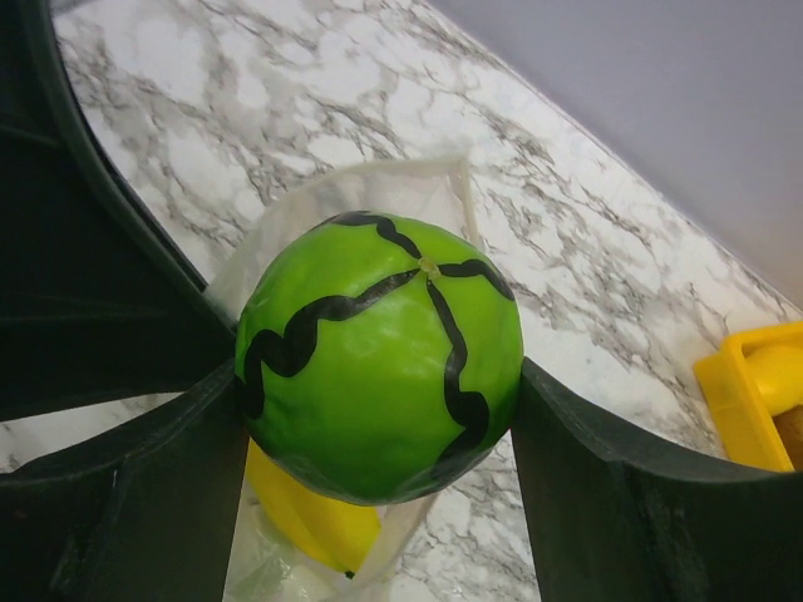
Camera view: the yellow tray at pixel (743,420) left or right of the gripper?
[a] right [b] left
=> [a] right
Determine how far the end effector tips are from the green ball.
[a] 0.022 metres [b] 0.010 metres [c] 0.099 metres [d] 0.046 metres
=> [d] 0.046 metres
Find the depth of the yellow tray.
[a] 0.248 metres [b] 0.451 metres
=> [b] 0.451 metres
